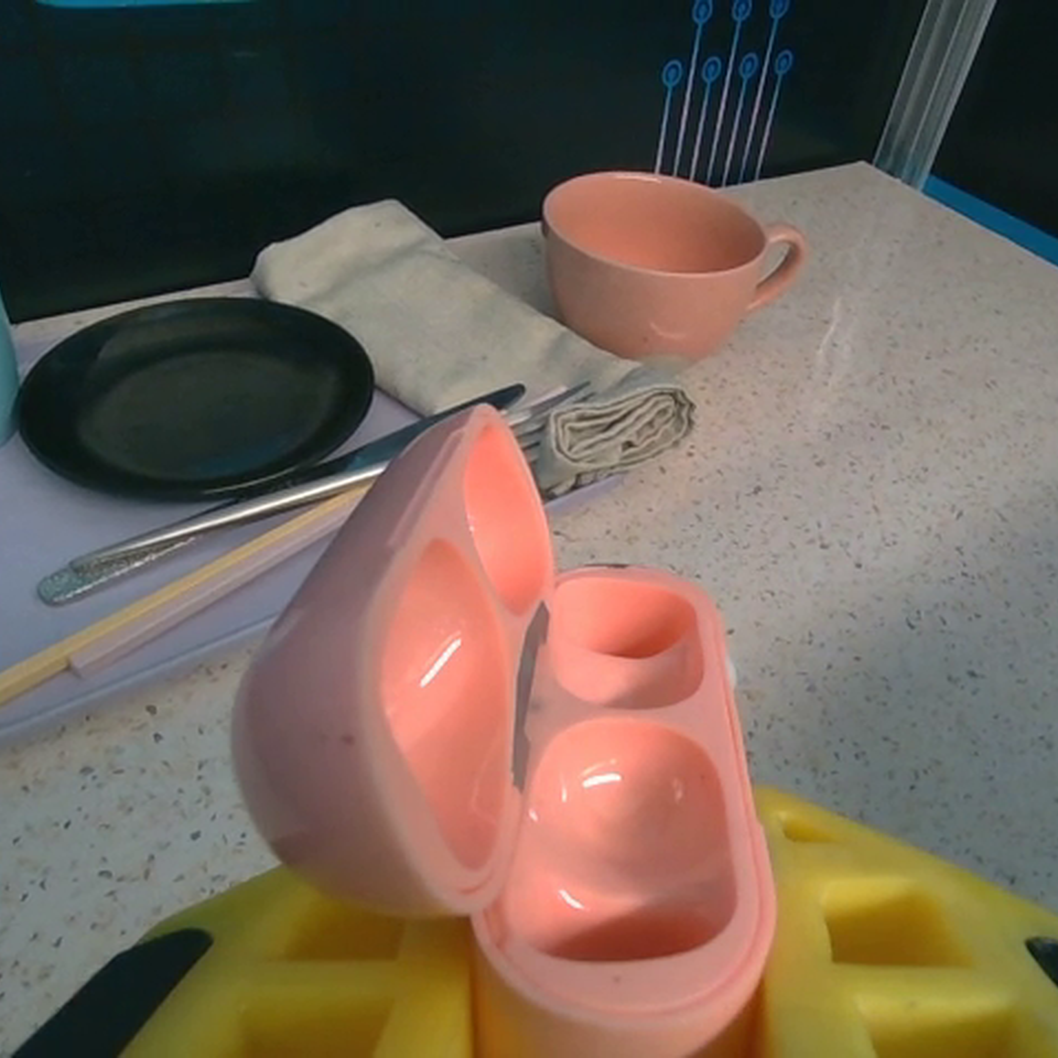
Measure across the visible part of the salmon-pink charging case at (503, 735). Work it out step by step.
True size: about 4.2 cm
Edges: (322, 557), (758, 988)
Size in the image = sqrt((758 - 322)^2 + (988 - 557)^2) = 613 px
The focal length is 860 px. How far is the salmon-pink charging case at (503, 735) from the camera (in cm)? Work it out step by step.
Depth = focal length * true size / size in the image = 860 * 4.2 / 613 = 5.9 cm
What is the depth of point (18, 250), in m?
0.43
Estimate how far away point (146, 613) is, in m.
0.31
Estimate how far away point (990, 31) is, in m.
0.69
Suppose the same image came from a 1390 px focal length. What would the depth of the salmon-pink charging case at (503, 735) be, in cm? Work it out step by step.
Depth = focal length * true size / size in the image = 1390 * 4.2 / 613 = 9.5 cm
